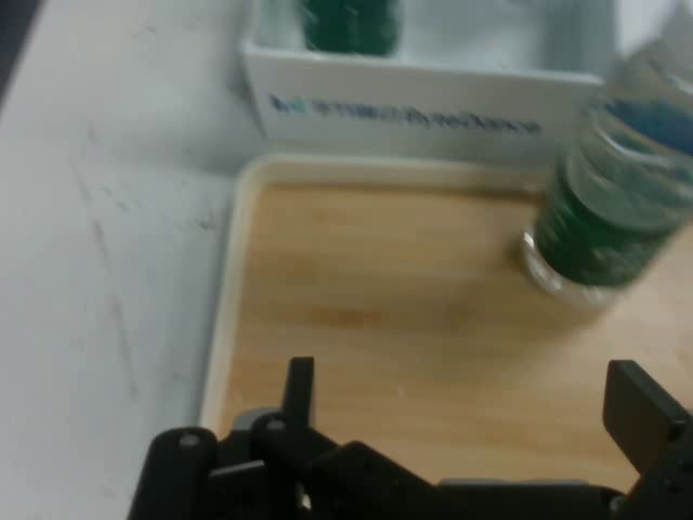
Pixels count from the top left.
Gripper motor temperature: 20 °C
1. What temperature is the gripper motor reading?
The gripper motor reads 20 °C.
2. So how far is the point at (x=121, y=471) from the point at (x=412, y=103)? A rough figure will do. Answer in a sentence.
I'd say 249mm.
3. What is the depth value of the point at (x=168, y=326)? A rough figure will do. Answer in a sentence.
I'd say 370mm.
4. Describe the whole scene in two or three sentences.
A wooden tray with a pale rim sits on a scuffed white surface, and a clear bottle with a green label is at its right side. Behind the tray is a white box with printed writing on its front and something green inside. Black gripper fingers reach in from the bottom of the view.
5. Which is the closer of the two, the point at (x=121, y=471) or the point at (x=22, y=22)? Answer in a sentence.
The point at (x=121, y=471) is closest.
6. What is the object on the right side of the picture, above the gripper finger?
A clear bottle with a green label
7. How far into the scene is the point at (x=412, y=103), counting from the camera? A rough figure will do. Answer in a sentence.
Its depth is about 361mm.
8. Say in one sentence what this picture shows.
A slightly blurry view from a black gripper over a wooden tray, with a clear, green-labelled bottle and a white box nearby.
